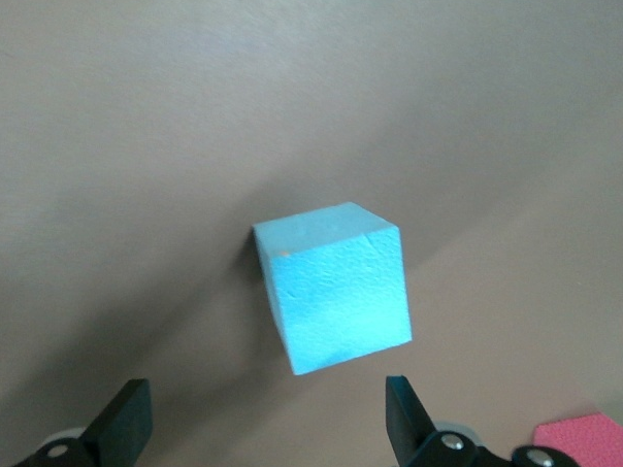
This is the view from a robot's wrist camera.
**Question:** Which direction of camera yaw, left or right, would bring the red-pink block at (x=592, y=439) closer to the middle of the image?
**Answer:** right

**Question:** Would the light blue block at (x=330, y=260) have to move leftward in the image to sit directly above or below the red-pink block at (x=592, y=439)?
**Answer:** no

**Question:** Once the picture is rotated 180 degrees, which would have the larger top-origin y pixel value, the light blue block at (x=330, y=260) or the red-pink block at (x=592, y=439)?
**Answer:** the light blue block

